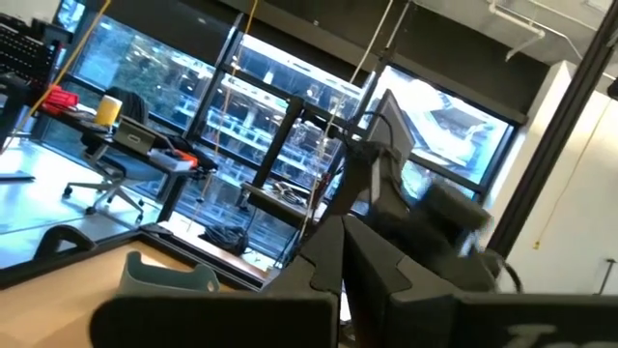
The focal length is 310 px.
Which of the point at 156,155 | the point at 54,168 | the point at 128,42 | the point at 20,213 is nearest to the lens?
the point at 156,155

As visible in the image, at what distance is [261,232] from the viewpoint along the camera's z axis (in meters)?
3.326

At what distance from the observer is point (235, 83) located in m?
3.469

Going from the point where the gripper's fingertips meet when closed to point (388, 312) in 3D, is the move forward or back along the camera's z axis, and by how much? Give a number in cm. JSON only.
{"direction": "back", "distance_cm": 5.2}

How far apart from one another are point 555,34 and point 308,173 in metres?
2.657

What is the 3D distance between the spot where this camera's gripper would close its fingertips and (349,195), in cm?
51.6

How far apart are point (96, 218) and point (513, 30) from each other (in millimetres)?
4104

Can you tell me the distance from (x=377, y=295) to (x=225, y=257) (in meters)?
0.793

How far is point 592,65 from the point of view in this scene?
0.650 metres

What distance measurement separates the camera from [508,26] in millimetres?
2939

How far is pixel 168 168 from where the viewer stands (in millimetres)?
1900

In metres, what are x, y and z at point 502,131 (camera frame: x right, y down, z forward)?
(2.101, -0.498, 3.418)

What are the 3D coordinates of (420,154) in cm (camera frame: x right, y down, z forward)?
(120.7, -25.5, 347.2)

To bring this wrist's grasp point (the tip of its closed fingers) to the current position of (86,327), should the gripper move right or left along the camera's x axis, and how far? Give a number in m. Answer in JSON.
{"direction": "left", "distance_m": 0.314}

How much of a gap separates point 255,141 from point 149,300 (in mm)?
3556

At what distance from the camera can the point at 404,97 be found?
343.9 cm

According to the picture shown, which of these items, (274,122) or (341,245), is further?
(274,122)

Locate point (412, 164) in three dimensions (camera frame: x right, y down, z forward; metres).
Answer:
(1.124, -0.137, 3.483)

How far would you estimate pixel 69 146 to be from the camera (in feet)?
11.034

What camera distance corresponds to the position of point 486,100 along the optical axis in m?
3.246

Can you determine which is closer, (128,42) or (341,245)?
(341,245)

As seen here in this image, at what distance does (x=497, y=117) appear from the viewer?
3.380m

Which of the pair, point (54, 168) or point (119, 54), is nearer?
point (54, 168)

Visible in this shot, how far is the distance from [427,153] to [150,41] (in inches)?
131.52

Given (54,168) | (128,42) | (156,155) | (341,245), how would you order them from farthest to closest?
(128,42) > (54,168) > (156,155) > (341,245)

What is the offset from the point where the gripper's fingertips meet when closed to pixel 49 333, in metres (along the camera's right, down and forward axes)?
(-0.335, 0.174, 0.273)

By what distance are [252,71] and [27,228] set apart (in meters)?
2.401
